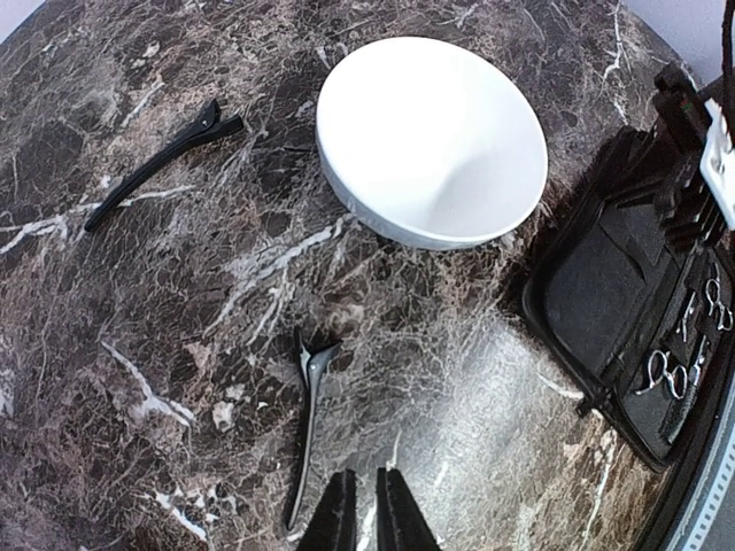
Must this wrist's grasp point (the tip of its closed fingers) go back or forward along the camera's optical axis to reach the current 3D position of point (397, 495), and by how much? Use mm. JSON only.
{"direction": "back", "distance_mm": 17}

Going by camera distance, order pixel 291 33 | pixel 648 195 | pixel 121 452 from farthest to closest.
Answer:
pixel 291 33 → pixel 648 195 → pixel 121 452

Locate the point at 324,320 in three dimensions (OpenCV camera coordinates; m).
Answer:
(-0.018, 0.024, 0.216)

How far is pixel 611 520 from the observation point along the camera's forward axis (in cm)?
21.8

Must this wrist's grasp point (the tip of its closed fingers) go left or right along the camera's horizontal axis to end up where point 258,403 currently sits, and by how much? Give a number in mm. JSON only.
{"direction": "left", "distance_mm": 56}

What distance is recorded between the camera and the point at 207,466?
0.191 m

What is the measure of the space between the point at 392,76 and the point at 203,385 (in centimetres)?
19.6

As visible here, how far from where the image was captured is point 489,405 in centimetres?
22.1

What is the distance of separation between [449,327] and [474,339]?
18 millimetres

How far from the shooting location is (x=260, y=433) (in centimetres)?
20.0

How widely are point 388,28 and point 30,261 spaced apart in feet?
1.001

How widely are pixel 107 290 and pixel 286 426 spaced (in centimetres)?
13.0

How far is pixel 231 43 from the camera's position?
9.47 inches

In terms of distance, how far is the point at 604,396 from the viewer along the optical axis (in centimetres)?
22.8

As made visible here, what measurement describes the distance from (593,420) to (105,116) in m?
0.399

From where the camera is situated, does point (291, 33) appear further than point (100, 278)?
Yes

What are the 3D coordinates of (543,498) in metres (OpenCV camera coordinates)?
(0.125, 0.148, 0.215)

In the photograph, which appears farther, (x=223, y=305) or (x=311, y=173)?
(x=311, y=173)

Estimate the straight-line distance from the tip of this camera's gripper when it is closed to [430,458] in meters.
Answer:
0.135

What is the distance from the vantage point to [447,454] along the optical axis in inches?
8.36

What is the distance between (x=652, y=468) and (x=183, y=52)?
0.485 m

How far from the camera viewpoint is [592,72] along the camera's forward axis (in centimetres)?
29.3

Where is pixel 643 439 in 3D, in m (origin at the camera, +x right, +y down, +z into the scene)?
(0.221, 0.125, 0.231)

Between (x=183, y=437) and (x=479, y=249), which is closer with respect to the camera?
(x=183, y=437)

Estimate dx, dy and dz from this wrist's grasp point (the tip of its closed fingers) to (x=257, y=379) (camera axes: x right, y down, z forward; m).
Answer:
(-0.057, 0.001, 0.113)

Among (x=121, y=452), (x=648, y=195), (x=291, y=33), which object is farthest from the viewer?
(x=291, y=33)

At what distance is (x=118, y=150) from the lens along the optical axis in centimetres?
21.5
